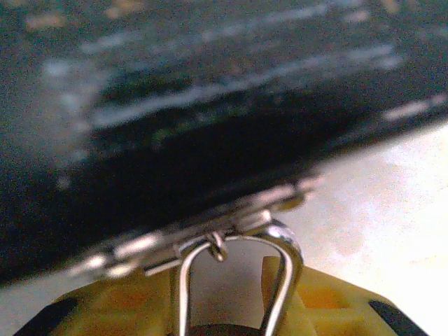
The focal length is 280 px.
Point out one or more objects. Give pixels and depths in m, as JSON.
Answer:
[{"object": "padlock", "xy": [289, 266], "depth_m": 0.066}]

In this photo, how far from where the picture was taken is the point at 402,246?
10.9cm

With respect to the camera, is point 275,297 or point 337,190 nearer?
point 275,297

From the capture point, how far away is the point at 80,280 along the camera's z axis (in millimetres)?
92

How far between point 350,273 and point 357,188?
3.4 centimetres

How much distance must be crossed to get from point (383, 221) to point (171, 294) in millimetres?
88

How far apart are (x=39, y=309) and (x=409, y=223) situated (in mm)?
140

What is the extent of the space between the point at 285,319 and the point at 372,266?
63 mm

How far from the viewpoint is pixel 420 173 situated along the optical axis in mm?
116

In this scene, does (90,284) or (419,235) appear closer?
(90,284)

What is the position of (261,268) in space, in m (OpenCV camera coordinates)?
(0.015, 0.036, 0.101)

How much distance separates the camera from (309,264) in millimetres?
103

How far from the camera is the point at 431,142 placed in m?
0.12

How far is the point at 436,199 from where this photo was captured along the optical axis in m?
0.12

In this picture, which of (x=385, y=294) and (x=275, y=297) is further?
(x=385, y=294)

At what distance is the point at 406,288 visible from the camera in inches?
4.17

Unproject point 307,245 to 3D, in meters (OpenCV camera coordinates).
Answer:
(0.033, 0.029, 0.104)

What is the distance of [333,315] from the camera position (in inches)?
2.32
